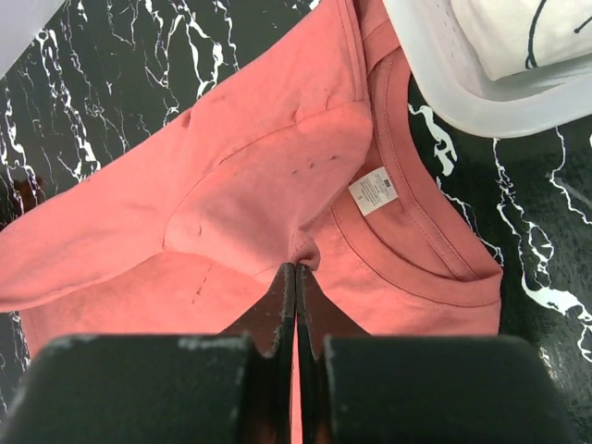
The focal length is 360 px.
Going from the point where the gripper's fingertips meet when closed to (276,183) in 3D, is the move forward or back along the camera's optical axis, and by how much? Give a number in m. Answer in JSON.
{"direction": "forward", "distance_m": 0.123}

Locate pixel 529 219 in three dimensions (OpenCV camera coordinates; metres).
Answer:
(0.148, -0.004, 0.232)

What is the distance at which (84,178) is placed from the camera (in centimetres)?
44.6

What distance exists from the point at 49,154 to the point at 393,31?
462 mm

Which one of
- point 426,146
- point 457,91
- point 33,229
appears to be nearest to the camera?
point 457,91

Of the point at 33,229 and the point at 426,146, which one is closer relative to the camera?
the point at 426,146

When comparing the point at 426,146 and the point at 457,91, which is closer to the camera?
the point at 457,91

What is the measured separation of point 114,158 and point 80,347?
1.435 ft

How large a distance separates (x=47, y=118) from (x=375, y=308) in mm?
481

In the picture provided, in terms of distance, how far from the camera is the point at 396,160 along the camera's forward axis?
25.8 centimetres

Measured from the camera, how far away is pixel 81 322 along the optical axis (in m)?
0.473

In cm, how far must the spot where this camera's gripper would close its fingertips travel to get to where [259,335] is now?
7.0

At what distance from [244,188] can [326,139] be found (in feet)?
0.244

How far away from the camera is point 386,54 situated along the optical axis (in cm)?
25.3

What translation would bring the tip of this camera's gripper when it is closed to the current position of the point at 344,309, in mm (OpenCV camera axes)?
(37, 47, 140)

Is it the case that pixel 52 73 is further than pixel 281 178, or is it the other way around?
pixel 52 73

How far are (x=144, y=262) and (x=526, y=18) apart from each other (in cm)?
38.6

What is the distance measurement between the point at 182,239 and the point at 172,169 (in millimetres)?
71

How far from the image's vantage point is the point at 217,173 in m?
0.303

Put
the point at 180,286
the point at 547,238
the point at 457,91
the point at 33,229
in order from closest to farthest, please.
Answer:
1. the point at 457,91
2. the point at 547,238
3. the point at 180,286
4. the point at 33,229

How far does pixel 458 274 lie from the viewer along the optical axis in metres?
0.246

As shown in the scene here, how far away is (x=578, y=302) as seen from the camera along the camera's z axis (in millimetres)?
224

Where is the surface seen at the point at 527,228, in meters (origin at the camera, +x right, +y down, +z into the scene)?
(0.148, 0.002, 0.233)

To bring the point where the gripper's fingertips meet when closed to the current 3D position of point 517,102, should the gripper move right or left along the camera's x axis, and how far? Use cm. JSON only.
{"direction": "right", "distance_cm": 8.9}

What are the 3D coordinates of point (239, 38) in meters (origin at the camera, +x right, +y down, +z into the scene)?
(-0.054, -0.168, 0.322)

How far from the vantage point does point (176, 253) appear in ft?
1.233

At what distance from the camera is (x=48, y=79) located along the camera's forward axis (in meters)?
0.463
